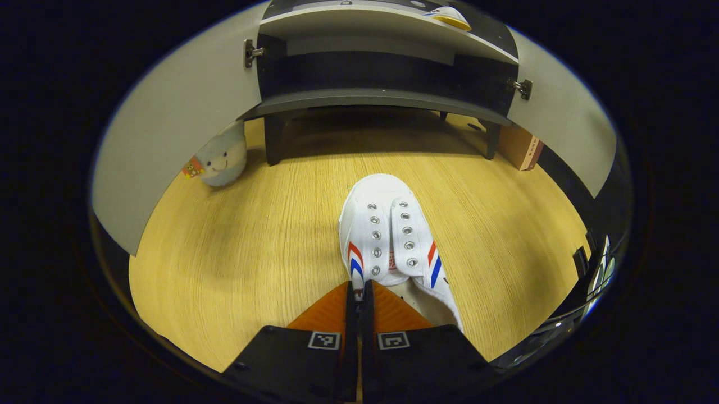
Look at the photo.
Prompt: I need to know: is point x=506, y=228 nearer the camera than point x=253, y=262 is?
Response: no

Prompt: I need to know: is point x=326, y=225 nearer the camera than point x=509, y=168 is?
Response: yes

Prompt: I need to know: is point x=465, y=324 nearer the camera than point x=372, y=326 is?
Response: no

Prompt: For this image, determine the depth of point x=392, y=171. (in cm) Roughly is fine. Use a full sentence.
Response: Seen from the camera, point x=392, y=171 lies at a depth of 29 centimeters.

